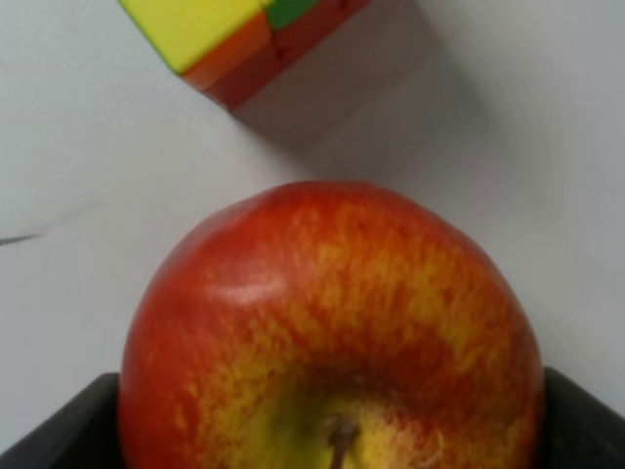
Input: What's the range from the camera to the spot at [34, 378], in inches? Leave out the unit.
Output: 6.8
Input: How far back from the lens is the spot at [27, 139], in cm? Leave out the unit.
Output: 16.3
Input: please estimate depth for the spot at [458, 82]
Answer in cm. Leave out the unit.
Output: 16.4
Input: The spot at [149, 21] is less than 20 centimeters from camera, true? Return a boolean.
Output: True
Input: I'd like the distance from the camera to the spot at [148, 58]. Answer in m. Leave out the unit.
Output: 0.160
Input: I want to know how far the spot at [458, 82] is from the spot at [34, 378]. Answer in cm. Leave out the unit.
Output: 14.6
